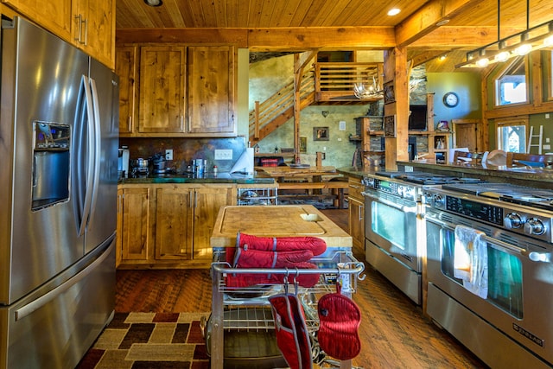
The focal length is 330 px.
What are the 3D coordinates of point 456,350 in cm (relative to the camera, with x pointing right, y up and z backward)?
(110, -102, -200)

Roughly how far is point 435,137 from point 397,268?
1043 centimetres

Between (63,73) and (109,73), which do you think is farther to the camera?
(109,73)

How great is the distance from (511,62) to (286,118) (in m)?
7.42

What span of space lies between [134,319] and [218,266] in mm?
1570

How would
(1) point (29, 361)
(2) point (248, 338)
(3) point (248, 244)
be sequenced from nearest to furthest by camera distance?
(3) point (248, 244) → (1) point (29, 361) → (2) point (248, 338)

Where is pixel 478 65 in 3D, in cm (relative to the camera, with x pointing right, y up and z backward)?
(197, 117, -320)

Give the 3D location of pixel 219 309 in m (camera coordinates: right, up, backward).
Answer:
(-0.22, -0.48, -1.25)

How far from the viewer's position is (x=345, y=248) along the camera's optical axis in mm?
1284

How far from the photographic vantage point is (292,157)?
36.6 feet

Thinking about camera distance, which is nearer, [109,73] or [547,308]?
[547,308]

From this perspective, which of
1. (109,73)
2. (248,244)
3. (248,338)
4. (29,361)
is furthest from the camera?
(109,73)

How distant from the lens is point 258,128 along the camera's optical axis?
10.4m

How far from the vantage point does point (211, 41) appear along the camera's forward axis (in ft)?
12.5

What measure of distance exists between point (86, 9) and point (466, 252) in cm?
257

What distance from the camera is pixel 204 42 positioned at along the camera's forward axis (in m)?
3.74

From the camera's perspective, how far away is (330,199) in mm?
8070

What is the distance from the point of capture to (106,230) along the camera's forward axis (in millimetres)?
2037

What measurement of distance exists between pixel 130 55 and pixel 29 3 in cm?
239

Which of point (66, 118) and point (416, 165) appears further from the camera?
point (416, 165)

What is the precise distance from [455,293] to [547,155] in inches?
63.7

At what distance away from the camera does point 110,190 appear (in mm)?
2070

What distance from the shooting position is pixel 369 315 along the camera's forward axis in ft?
8.04
